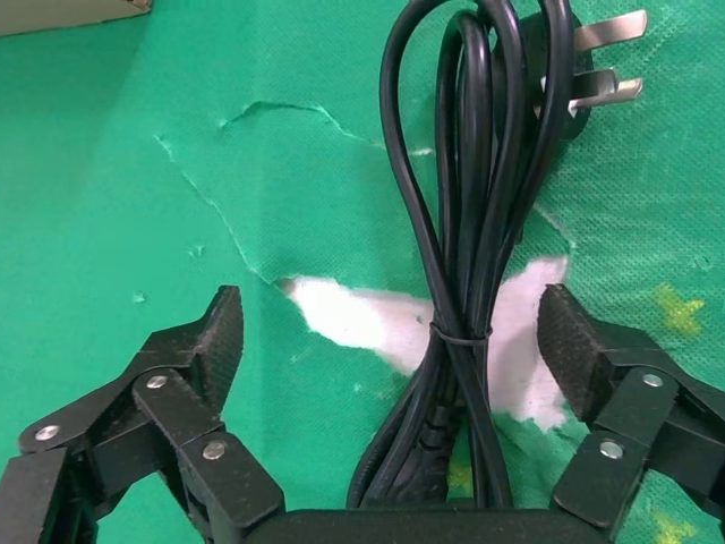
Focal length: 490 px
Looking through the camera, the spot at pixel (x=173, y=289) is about 9.1 in away.
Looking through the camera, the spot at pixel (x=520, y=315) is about 6.9 in away.
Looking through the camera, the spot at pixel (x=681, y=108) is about 6.0 in away.
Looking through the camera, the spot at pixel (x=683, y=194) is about 6.0 in away.
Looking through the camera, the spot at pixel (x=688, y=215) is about 6.0 in away.
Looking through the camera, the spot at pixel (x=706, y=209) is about 6.0 in away.
